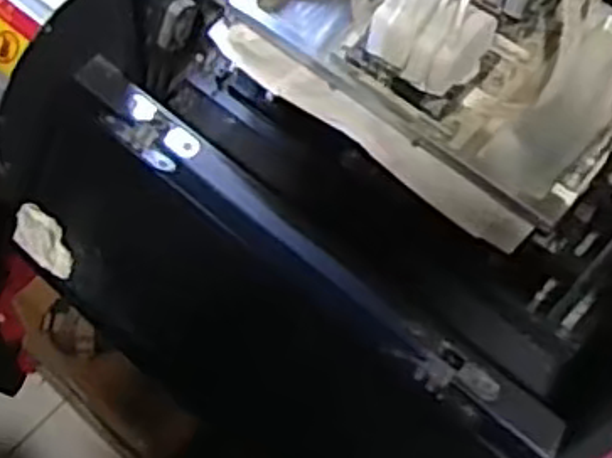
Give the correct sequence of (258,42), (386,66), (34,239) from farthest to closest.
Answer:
(34,239) > (258,42) > (386,66)

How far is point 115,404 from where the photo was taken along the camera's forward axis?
4.207 feet

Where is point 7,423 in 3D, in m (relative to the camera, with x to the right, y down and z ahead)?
(-0.483, 0.318, 1.496)

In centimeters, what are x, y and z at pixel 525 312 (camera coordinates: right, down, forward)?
(13.6, 5.3, 63.8)

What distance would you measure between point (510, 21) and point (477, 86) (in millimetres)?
42

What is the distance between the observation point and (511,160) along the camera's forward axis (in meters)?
0.56

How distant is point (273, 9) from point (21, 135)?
0.656 ft

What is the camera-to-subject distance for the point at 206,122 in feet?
2.56

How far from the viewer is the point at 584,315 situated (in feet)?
2.11

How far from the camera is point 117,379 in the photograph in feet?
4.17

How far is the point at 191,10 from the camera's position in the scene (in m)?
0.70

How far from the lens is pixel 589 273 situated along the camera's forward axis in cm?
65.2

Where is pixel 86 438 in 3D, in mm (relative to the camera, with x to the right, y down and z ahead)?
(-360, 346, 1537)

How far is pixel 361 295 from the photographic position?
0.62m

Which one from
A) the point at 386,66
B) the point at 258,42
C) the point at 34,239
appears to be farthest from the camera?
the point at 34,239

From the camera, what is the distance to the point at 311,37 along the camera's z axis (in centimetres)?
58.5

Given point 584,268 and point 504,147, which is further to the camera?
point 584,268

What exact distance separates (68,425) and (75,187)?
941 mm

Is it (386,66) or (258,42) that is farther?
(258,42)

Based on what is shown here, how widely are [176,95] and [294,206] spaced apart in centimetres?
13.6

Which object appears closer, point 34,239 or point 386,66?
point 386,66

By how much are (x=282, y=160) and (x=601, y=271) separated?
26.5cm

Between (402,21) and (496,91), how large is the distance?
91 mm
